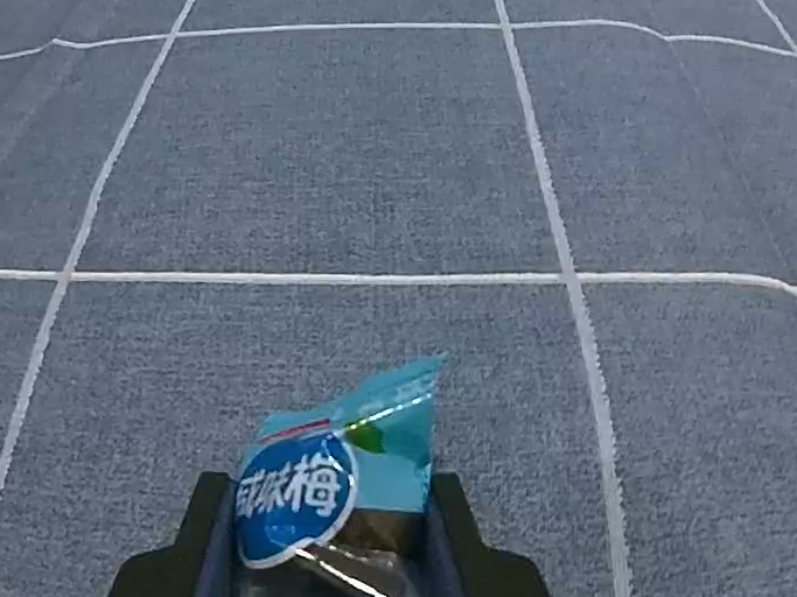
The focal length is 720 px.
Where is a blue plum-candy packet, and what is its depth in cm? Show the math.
Position in the image: (335, 484)
Endpoints: (235, 530), (422, 526)
Size in the image = sqrt((422 - 235)^2 + (530 - 526)^2) = 187 px
Actual size ≈ 2.8 cm
Depth = focal length * actual size / size in the image = 720 * 2.8 / 187 = 10.8 cm
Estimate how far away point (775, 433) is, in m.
0.13
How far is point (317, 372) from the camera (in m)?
0.15
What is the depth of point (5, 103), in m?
0.24
